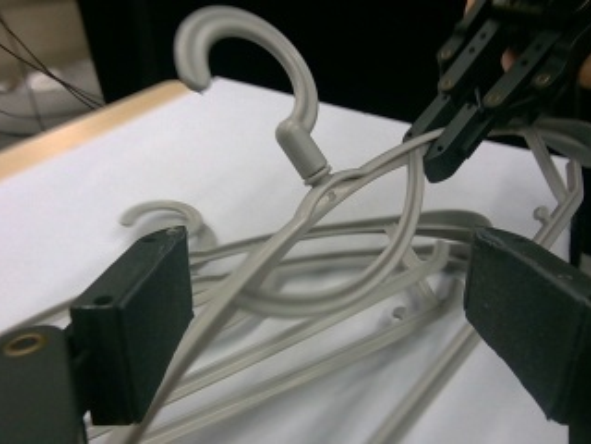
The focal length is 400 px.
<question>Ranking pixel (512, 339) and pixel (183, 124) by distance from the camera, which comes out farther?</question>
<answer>Pixel (183, 124).</answer>
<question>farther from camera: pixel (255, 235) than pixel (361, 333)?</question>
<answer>Yes.</answer>
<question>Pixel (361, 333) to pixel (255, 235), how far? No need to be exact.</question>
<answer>13 centimeters.</answer>
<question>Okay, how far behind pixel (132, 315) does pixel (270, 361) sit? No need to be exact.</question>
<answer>19 centimeters.</answer>
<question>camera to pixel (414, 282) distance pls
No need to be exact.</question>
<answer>30 centimeters.</answer>
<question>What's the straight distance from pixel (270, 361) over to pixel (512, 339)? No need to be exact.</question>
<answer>19 centimeters.</answer>
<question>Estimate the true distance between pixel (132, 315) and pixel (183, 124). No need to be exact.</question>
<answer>47 centimeters.</answer>
